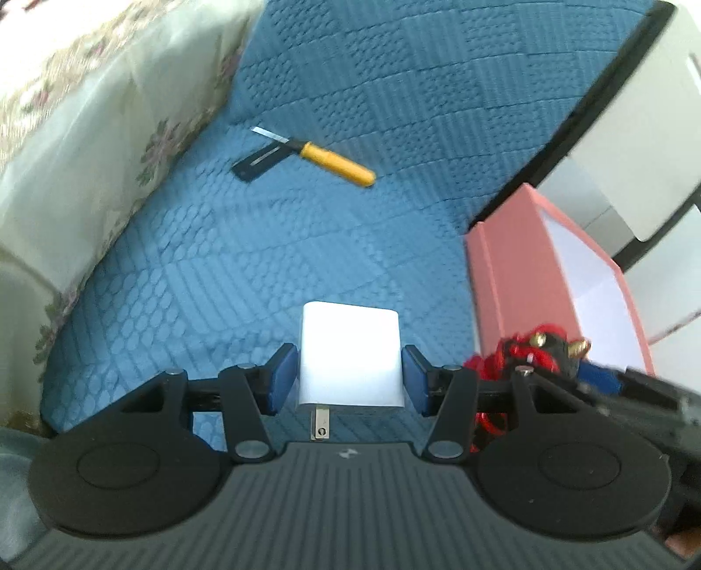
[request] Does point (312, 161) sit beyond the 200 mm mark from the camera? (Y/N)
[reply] Y
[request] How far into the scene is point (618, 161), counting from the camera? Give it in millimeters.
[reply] ~345 mm
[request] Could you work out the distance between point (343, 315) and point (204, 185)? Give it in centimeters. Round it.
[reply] ~23 cm
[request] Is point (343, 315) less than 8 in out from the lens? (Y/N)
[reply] Y
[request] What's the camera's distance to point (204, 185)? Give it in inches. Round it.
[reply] ~12 in
